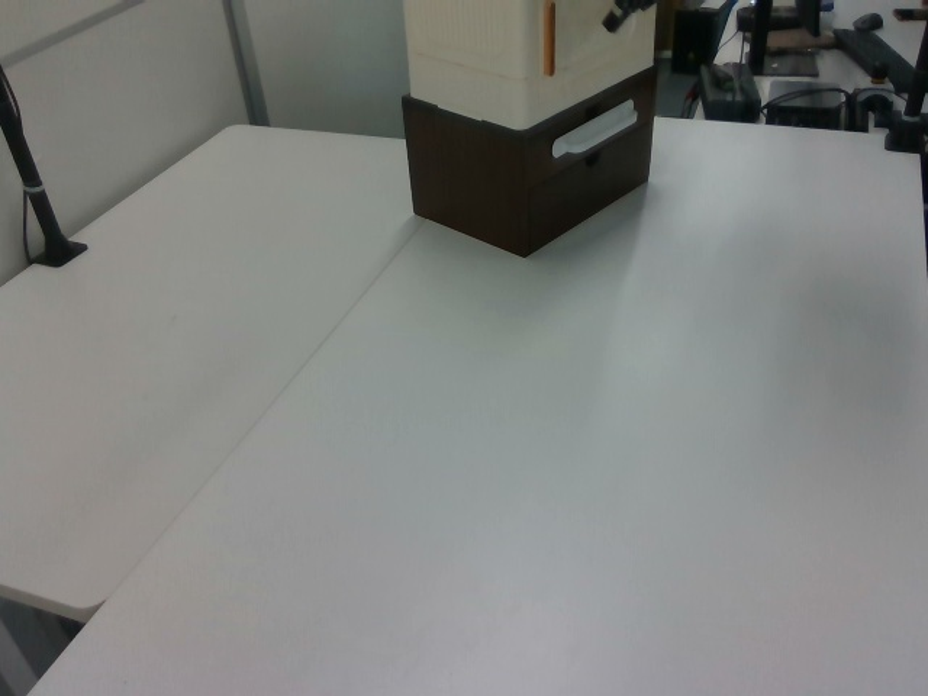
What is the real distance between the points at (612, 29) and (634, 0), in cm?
5.2
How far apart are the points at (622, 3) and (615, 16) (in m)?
0.033
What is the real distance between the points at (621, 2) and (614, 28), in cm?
5.4
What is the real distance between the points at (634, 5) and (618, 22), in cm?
3.1
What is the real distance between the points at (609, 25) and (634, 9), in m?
0.039
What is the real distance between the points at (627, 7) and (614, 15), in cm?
2.3
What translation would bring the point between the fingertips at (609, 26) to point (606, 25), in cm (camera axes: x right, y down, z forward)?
-0.5, 0.0, -0.6
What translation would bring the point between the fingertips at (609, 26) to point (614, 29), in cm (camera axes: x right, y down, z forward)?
0.5, 0.7, -0.8
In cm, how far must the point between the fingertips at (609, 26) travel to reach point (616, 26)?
1.2
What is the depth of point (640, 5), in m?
1.246
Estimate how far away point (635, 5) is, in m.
1.244
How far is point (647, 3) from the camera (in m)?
1.254
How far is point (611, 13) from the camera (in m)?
1.254
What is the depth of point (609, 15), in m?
1.256
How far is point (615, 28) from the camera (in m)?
1.268
